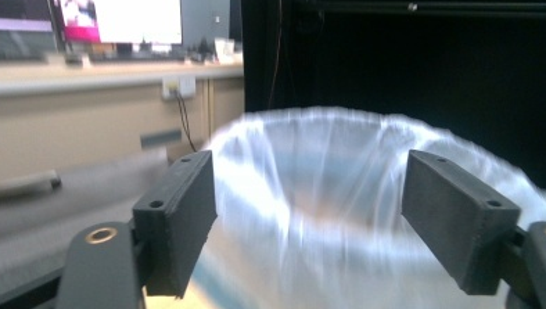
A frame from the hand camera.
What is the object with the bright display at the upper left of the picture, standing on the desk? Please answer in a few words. A computer monitor
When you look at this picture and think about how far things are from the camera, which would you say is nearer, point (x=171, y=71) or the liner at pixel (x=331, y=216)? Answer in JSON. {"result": "liner at pixel (x=331, y=216)"}
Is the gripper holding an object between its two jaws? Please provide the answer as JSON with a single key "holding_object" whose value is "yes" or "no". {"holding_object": "no"}
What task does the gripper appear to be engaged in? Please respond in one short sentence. The open gripper appears to be positioned over a lined bin, possibly to drop something in or to reach inside.
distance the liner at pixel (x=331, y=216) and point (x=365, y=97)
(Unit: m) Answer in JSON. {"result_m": 0.99}
